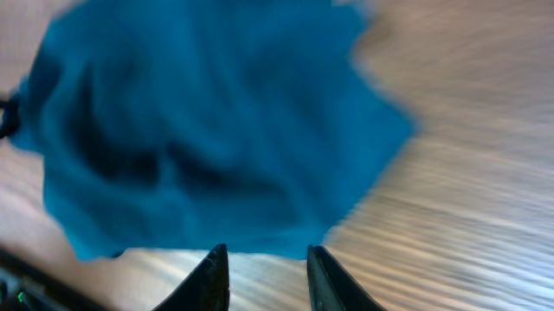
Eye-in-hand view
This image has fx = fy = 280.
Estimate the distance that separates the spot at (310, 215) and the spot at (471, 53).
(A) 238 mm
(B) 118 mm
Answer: B
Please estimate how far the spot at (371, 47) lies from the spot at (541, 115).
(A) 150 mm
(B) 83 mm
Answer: B
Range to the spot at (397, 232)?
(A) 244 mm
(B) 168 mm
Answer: B
